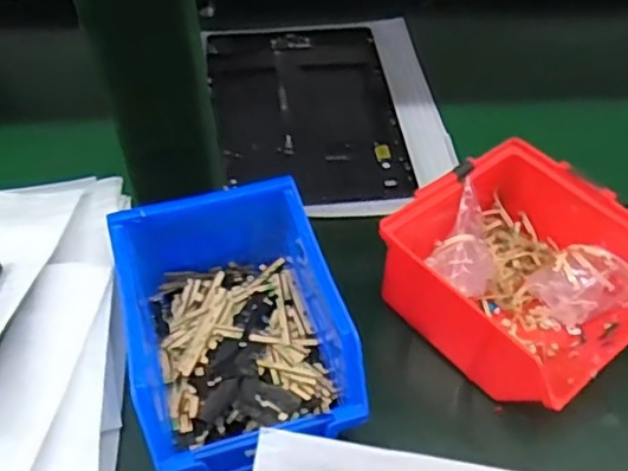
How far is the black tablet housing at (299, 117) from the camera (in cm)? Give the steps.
Edges: (214, 117), (397, 117)
Physical span ≈ 15.3 cm
Span in pixels = 397 − 214 = 183 px
Focal length ≈ 670 px
Distance from the camera = focal length × physical span / span in pixels = 670 × 15.3 / 183 = 56.0 cm
